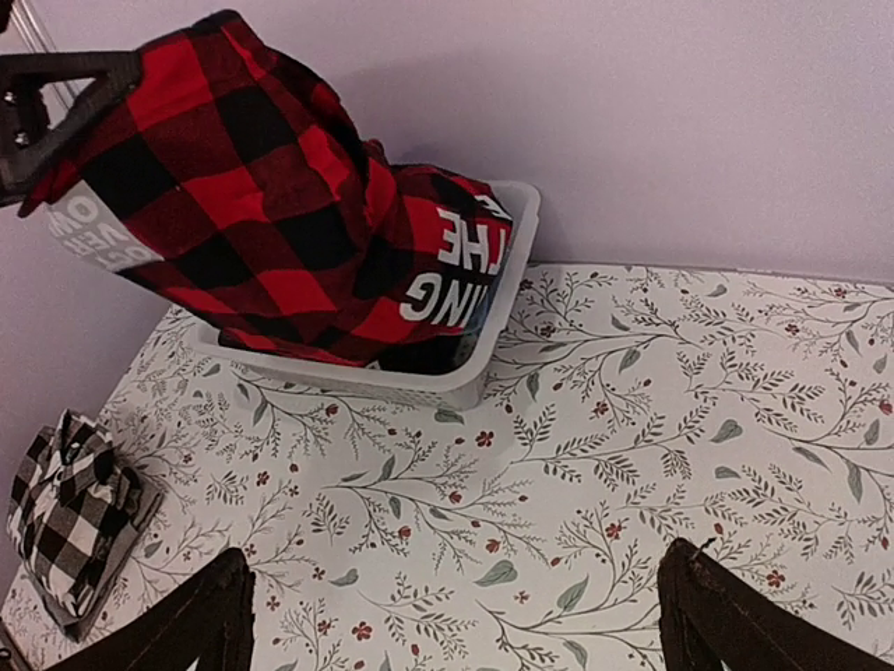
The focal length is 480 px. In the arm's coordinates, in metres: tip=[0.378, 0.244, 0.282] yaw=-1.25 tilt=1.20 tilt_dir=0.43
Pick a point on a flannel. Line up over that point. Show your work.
Flannel: pixel (271, 222)
Going straight down, the gripper lands at: (556, 650)
Gap right in the image ≈ -0.100 m
Gap up in the image ≈ 0.182 m
Image right, in the arm's axes = (cos(yaw), sin(yaw)) = (cos(-1.25), sin(-1.25)) = (0.315, -0.949)
Image up, in the arm's axes = (-sin(yaw), cos(yaw)) = (0.949, 0.315)
Move = gap right × image right + gap up × image up = -0.100 × (0.315, -0.949) + 0.182 × (0.949, 0.315) = (0.141, 0.152) m
Goal = tip + move = (0.378, 0.244) + (0.141, 0.152) = (0.519, 0.396) m
Distance to move = √(0.141² + 0.152²) = 0.207 m
Lined up already (within 0.02 m)? 0.207 ≥ 0.02, so no
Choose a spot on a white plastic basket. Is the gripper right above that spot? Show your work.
White plastic basket: pixel (383, 383)
Going straight down, the gripper lands at: (556, 650)
Gap right in the image ≈ -0.100 m
Gap up in the image ≈ 0.191 m
Image right, in the arm's axes = (cos(yaw), sin(yaw)) = (cos(-1.25), sin(-1.25)) = (0.315, -0.949)
Image up, in the arm's axes = (-sin(yaw), cos(yaw)) = (0.949, 0.315)
Move = gap right × image right + gap up × image up = -0.100 × (0.315, -0.949) + 0.191 × (0.949, 0.315) = (0.150, 0.155) m
Goal = tip + move = (0.378, 0.244) + (0.150, 0.155) = (0.528, 0.399) m
Distance to move = √(0.150² + 0.155²) = 0.216 m
Lined up (within 0.02 m)? 0.216 ≥ 0.02, so no
